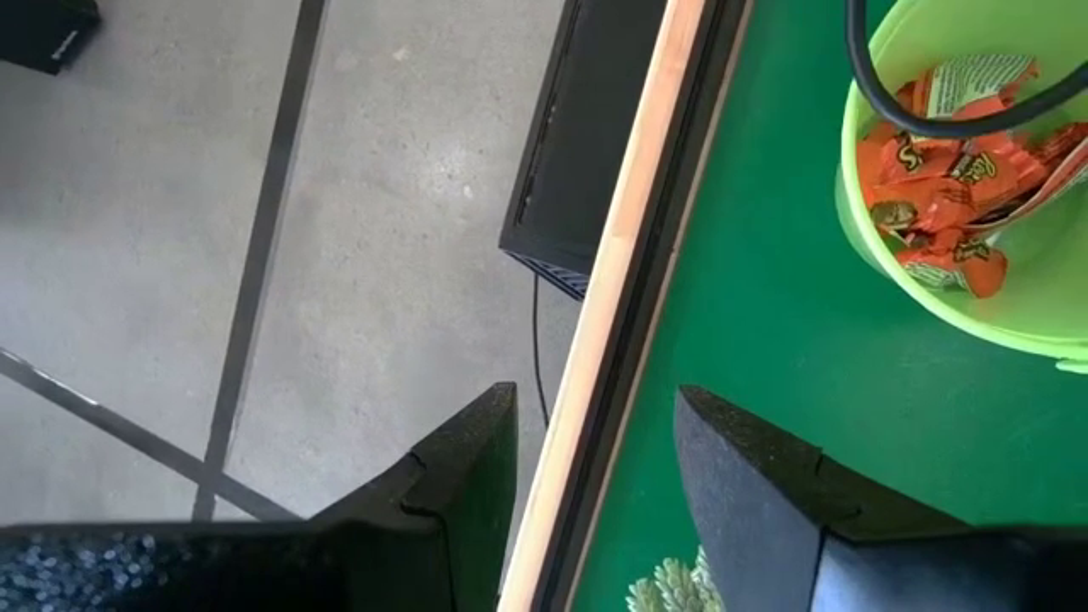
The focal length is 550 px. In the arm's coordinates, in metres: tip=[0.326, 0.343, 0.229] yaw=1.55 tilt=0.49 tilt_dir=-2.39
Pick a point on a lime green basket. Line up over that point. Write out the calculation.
Lime green basket: at (1048, 288)
Where the gripper would land: (705, 341)
Offset right in the picture ≈ 0.147 m
Offset up in the picture ≈ 0.028 m
Picture right, in the arm's axes = (cos(yaw), sin(yaw)) = (cos(1.55), sin(1.55)) = (0.021, 1.000)
Picture up, in the arm's axes = (-sin(yaw), cos(yaw)) = (-1.000, 0.021)
Move = offset right * picture right + offset up * picture up = 0.147 * (0.021, 1.000) + 0.028 * (-1.000, 0.021) = (-0.025, 0.148) m
New position = tip + move = (0.326, 0.343) + (-0.025, 0.148) = (0.301, 0.491) m
Length of the move = sqrt((-0.025)^2 + 0.148^2) = 0.150 m
Already lined up (within 0.02 m)? 0.150 >= 0.02, so no
